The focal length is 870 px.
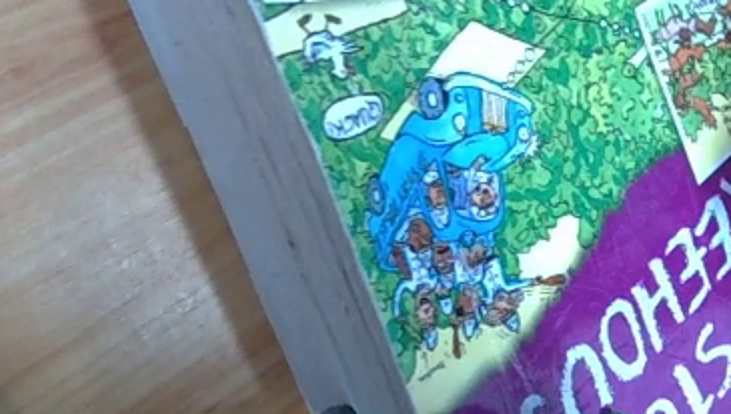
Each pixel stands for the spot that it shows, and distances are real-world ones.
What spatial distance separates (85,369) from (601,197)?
93 mm

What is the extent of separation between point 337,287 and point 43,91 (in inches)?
2.04

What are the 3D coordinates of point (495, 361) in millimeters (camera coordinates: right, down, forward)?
(22, 25, 140)

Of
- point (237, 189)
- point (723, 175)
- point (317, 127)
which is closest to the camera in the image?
point (317, 127)

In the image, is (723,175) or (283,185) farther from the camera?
(723,175)

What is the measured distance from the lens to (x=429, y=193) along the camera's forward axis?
0.135m

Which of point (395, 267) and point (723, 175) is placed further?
point (723, 175)

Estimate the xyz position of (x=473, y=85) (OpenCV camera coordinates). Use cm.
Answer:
(1.8, -1.9, 14.2)

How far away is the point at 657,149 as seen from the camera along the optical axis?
0.549 ft

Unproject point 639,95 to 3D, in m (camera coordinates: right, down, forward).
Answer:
(0.053, -0.022, 0.165)

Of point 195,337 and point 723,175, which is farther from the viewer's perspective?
point 723,175

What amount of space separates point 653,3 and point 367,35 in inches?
2.67

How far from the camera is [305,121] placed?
121mm

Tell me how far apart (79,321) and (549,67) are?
8.8 cm

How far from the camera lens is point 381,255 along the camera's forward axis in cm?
12.7

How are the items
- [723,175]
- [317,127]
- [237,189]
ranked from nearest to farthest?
[317,127] < [237,189] < [723,175]

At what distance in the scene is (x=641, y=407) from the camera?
160mm

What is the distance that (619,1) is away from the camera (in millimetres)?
163

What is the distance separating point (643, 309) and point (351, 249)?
2.76 inches

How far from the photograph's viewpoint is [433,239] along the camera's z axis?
13.4 centimetres

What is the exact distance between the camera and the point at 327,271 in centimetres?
13.1

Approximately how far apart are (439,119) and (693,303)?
0.242 ft

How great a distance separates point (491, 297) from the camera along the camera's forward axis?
14.1 centimetres
